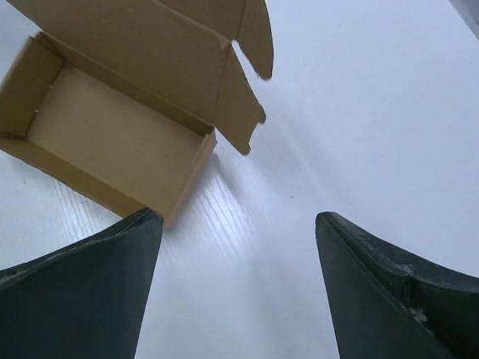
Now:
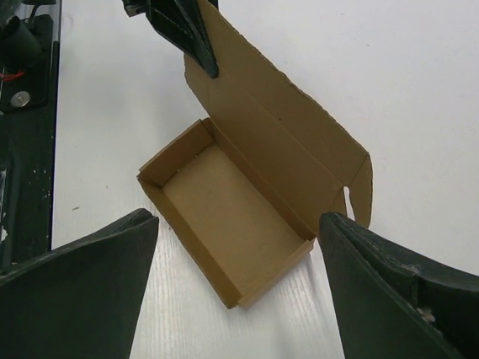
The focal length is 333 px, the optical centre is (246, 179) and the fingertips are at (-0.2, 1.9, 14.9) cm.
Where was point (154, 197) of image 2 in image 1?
[17, 151]
